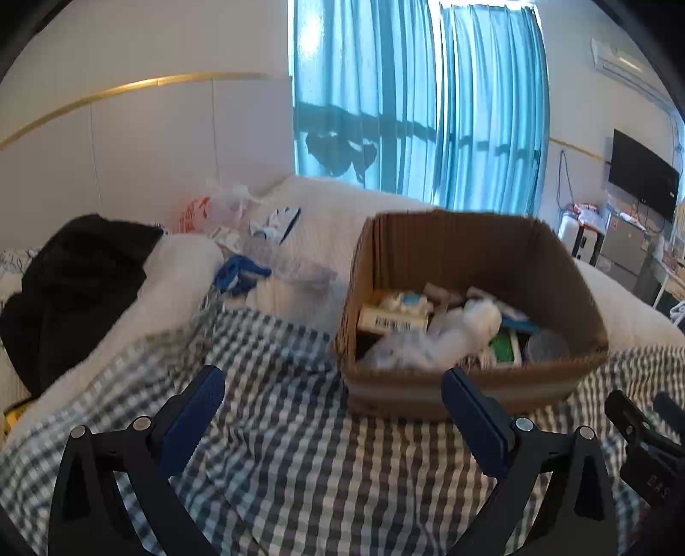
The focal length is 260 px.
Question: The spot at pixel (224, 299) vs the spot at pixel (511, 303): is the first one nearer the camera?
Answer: nope

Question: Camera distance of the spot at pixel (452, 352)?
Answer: roughly 22.8 centimetres

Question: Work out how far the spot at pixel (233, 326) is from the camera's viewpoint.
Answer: roughly 36.5 centimetres

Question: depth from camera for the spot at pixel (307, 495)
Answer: roughly 17.3 centimetres

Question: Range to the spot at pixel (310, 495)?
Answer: roughly 17.2 centimetres

